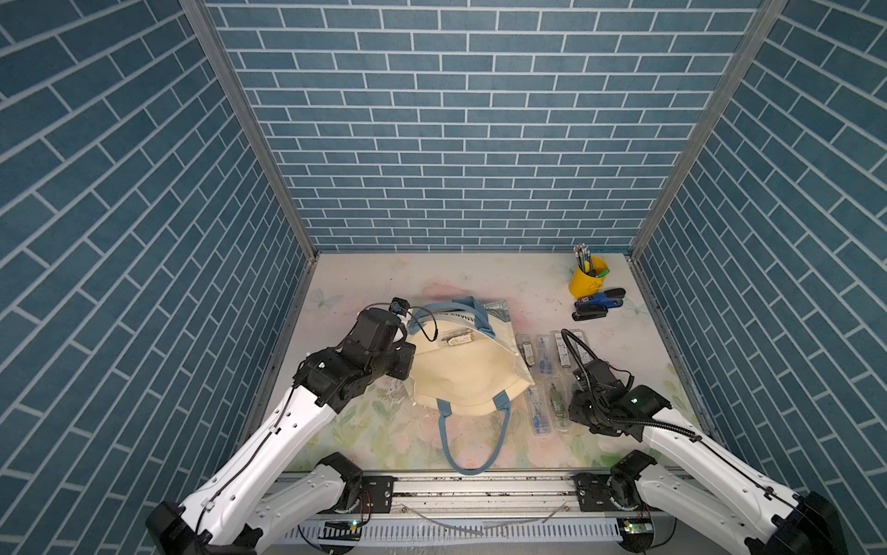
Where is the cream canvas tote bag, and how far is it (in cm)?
(469, 361), 96.6 cm
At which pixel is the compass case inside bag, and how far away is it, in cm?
(456, 340), 97.0 cm
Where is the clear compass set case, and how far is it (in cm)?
(524, 341), 99.7 cm
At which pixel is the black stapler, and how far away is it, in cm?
(583, 311), 104.8 cm
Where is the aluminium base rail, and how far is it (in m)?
(430, 514), 0.731 m
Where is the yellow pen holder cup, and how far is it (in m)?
(582, 285), 1.046 m
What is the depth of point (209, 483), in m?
0.402
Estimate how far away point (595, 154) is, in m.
0.991
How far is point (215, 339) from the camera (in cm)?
78.2
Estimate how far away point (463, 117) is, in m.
0.904
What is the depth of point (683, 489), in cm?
58.0
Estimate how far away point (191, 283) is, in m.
0.716
